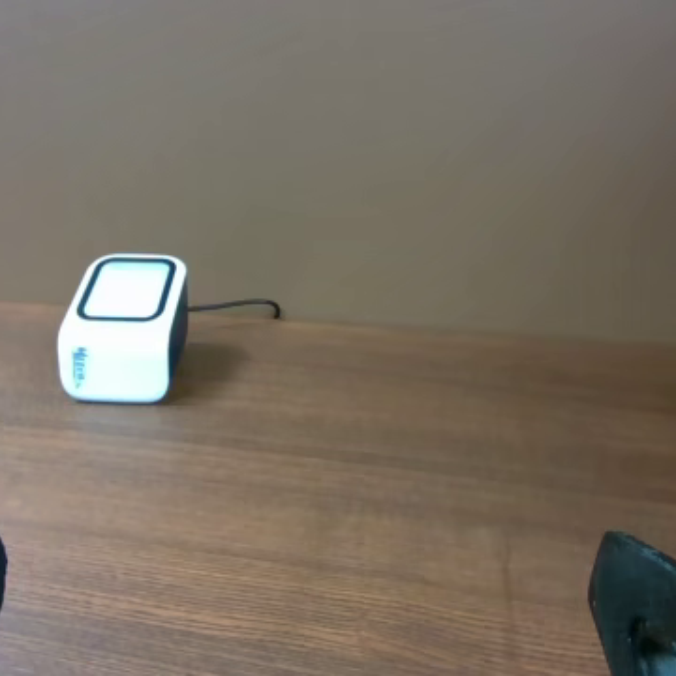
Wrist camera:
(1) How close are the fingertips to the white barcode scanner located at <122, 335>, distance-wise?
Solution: 41.0 centimetres away.
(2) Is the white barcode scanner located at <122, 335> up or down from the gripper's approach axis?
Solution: Move the gripper down.
